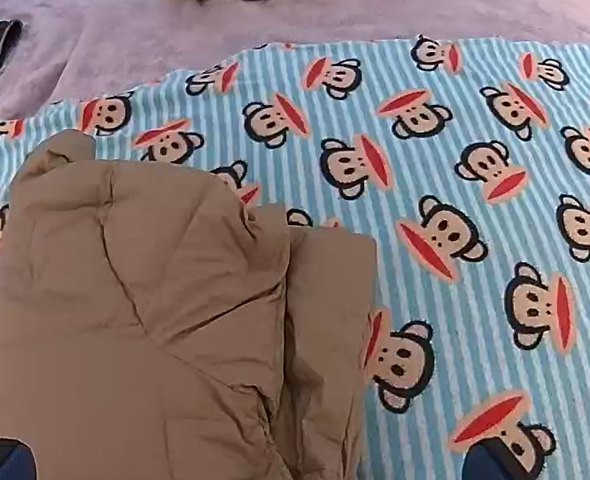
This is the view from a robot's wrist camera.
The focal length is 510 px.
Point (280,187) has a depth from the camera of 19.8 in.
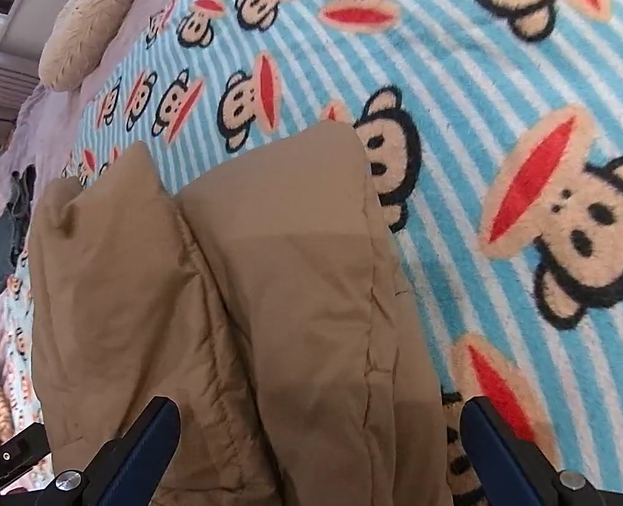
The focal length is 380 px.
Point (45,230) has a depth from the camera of 5.0 in.
